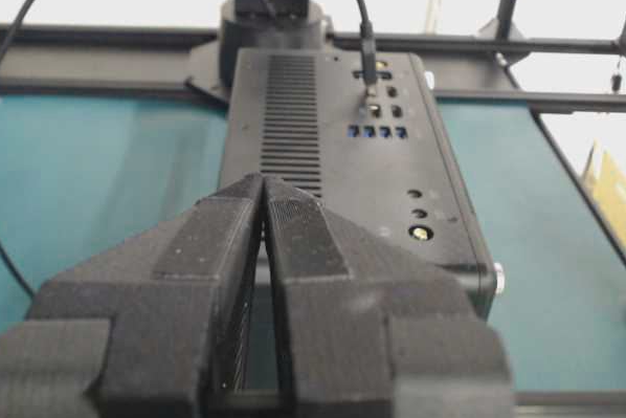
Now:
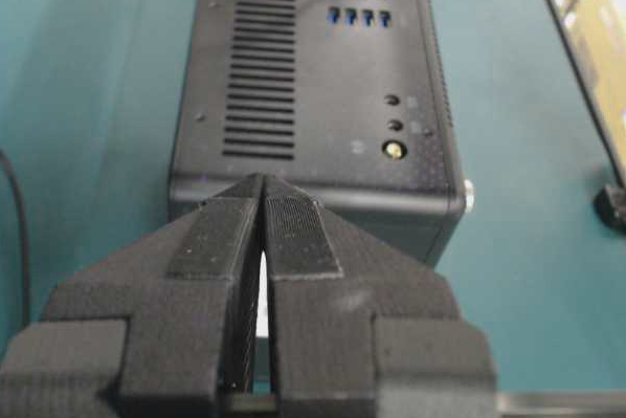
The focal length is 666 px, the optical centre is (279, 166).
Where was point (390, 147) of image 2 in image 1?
[417, 231]
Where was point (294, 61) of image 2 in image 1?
[319, 166]
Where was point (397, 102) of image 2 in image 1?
[419, 195]
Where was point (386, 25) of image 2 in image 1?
[403, 138]
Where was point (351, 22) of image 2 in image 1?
[370, 136]
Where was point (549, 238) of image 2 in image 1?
[597, 372]
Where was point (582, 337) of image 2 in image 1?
out of view
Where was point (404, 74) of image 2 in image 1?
[424, 174]
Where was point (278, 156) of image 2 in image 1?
hidden
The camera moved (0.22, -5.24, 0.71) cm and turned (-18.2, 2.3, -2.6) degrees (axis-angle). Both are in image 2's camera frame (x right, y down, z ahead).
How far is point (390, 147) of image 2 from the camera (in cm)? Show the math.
Match in image 1: (417, 231)
Lens distortion: small
Corrected for the turn = (417, 231) rotated by (18.2, -2.3, 2.6) degrees = (393, 23)
Disparity in y = 23 - 147 = -124 px
Pixels from centre = 23 - 166 = -143 px
Depth = (focal length · move down - pixels from centre · move ahead) / disparity = (666 · (-5.24) - (-143) · 0.71) / (-124) = (-3489.84 - (-101.53)) / (-124) = -3388.31 / (-124) = 27.3 cm
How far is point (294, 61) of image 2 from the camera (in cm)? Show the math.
Match in image 1: (319, 166)
Lens distortion: small
Corrected for the turn = (319, 166) rotated by (18.2, -2.3, 2.6) degrees = (298, -51)
Disparity in y = -51 - 61 = -112 px
Pixels from centre = -51 - 166 = -217 px
Depth = (focal length · move down - pixels from centre · move ahead) / disparity = (666 · (-5.24) - (-217) · 0.71) / (-112) = (-3489.84 - (-154.07)) / (-112) = -3335.77 / (-112) = 29.8 cm
